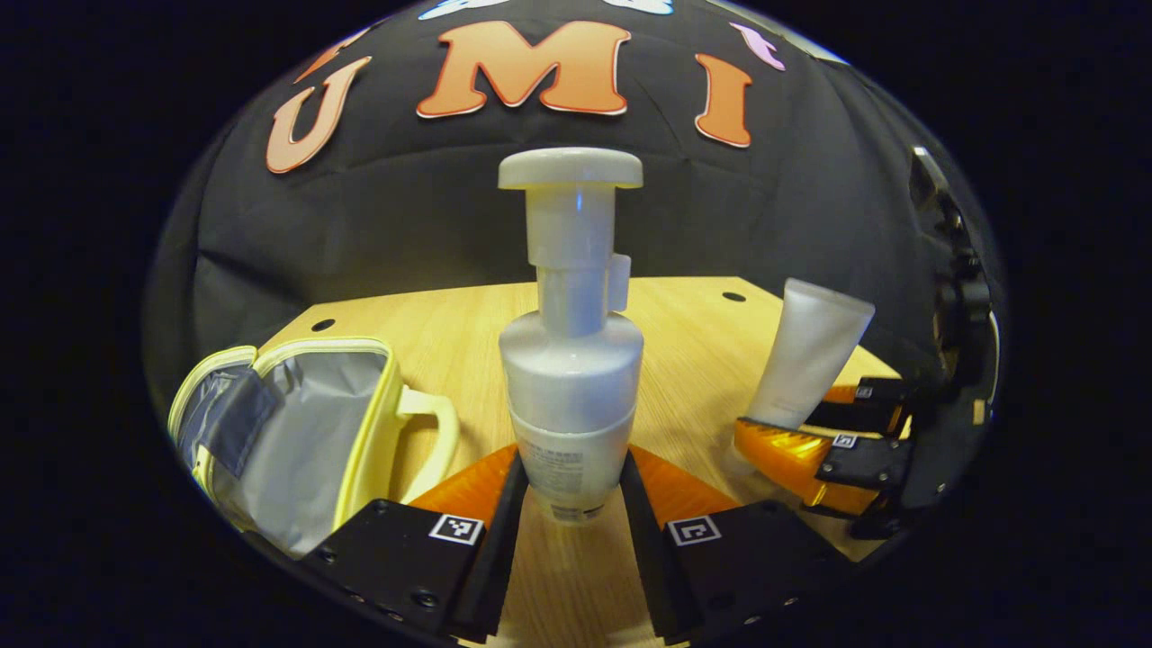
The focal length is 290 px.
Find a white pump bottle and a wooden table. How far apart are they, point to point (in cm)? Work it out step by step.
White pump bottle: pixel (571, 360), depth ≈ 8.1 cm
Wooden table: pixel (693, 342), depth ≈ 40.1 cm
Gap across the image ≈ 17.4 cm
Depth gap = 40.1 - 8.1 = 32.0 cm
Distance = sqrt(gap across the image^2 + depth gap^2) = sqrt(17.4^2 + 32.0^2) = 36.4 cm
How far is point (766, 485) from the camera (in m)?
0.183
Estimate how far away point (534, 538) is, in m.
0.154
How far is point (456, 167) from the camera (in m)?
0.405
